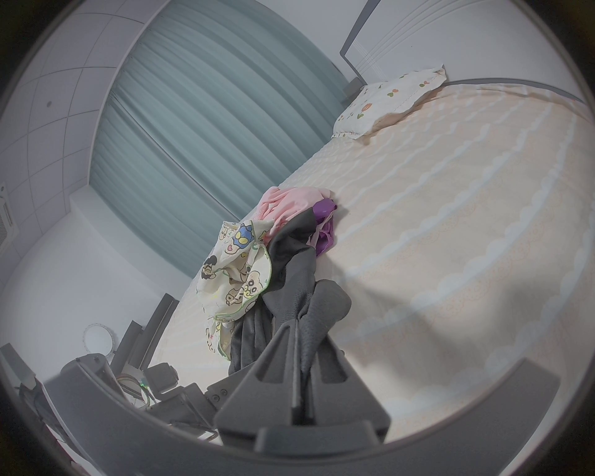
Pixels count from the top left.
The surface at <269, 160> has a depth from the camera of 141 cm.
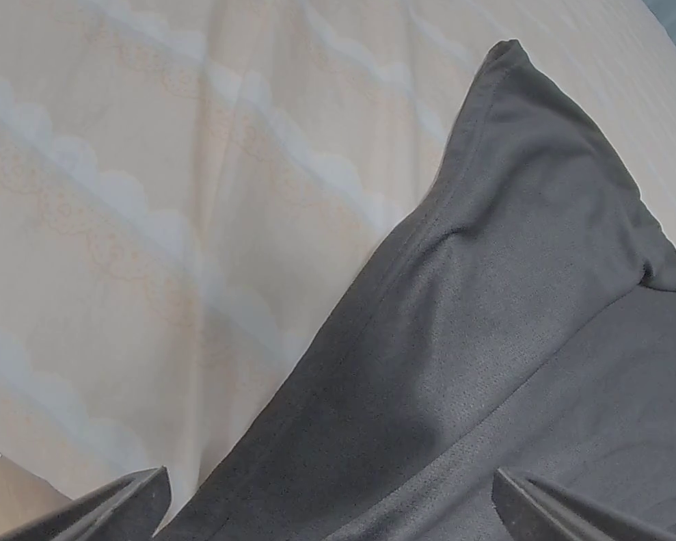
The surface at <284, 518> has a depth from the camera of 12 cm.
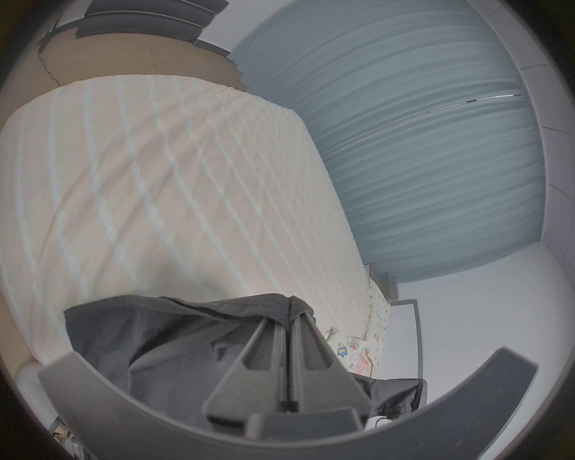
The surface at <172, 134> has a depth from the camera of 25 cm.
